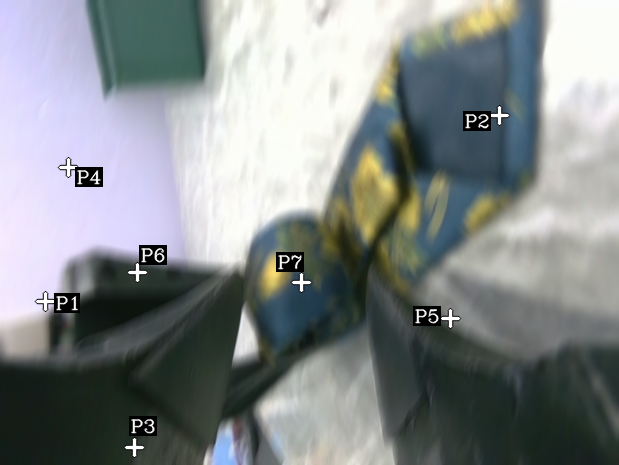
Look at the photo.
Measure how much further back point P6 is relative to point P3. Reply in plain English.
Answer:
How much farther point P6 is than point P3 from the camera: 118 millimeters.
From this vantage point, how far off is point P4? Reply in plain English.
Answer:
Along the camera's viewing axis, point P4 is 612 millimeters out.
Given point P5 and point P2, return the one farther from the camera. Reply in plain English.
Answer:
Looking at point P5 and point P2, the one further back is point P5.
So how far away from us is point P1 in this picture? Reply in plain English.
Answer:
As far as I can tell, point P1 is 660 millimeters from the camera.
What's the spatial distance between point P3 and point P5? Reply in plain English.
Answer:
The actual distance between point P3 and point P5 is close to 120 millimeters.
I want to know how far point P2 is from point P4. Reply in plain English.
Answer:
The straight-line distance between point P2 and point P4 is 681 millimeters.
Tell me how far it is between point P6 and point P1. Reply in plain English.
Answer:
In the real scene, point P6 and point P1 are separated by 623 millimeters, point to point.
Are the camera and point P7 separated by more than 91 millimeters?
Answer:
Yes
